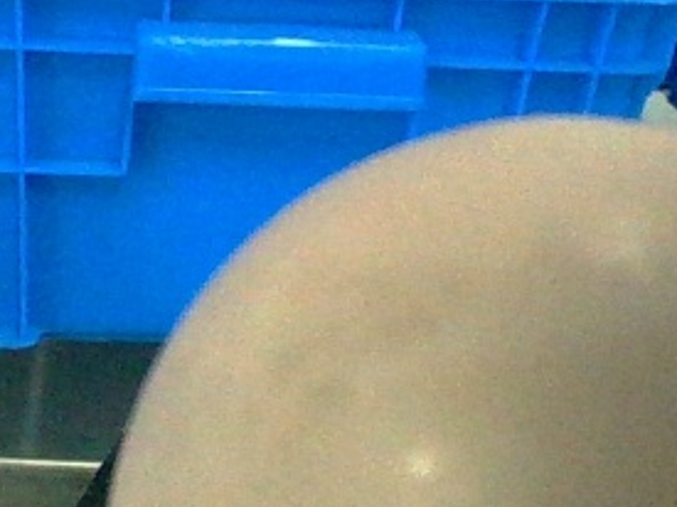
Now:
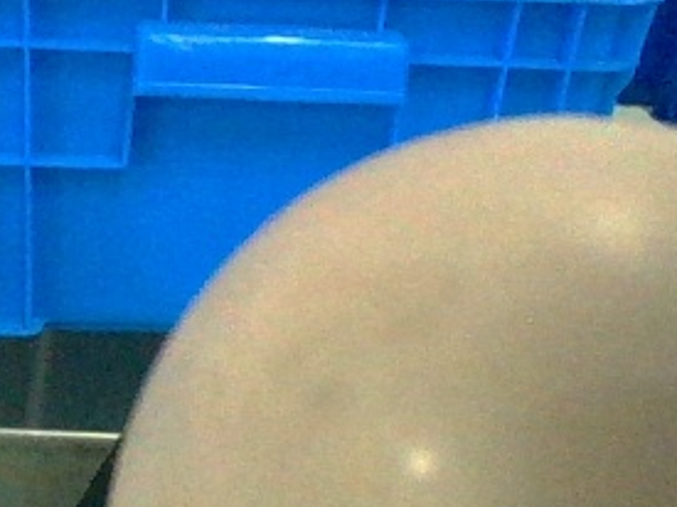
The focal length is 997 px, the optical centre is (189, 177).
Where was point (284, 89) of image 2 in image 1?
[293, 95]
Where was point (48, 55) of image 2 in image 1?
[42, 57]
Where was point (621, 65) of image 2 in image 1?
[652, 67]
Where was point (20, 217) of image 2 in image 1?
[14, 226]
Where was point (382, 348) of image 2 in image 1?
on the gripper
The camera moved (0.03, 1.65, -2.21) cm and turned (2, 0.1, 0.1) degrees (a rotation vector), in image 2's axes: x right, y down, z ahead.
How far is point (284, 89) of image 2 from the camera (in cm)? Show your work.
In image 1: (293, 95)
Lens distortion: small
Corrected for the turn = (293, 95) rotated by (-2, -0.1, -0.1) degrees = (291, 130)
Parallax in y = 130 - 89 = 41 px
Pixels from centre = 130 - 177 = -47 px
Depth = (focal length * move down - pixels from centre * move ahead) / parallax = (997 * 1.65 - (-47) * (-2.21)) / 41 = (1645.05 - 103.87) / 41 = 1541.18 / 41 = 37.6 cm
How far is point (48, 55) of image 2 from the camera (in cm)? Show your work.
In image 1: (42, 57)
Lens distortion: small
Corrected for the turn = (42, 57) rotated by (-2, -0.1, -0.1) degrees = (41, 92)
Parallax in y = 92 - 55 = 37 px
Pixels from centre = 92 - 177 = -85 px
Depth = (focal length * move down - pixels from centre * move ahead) / parallax = (997 * 1.65 - (-85) * (-2.21)) / 37 = (1645.05 - 187.85) / 37 = 1457.2 / 37 = 39.4 cm
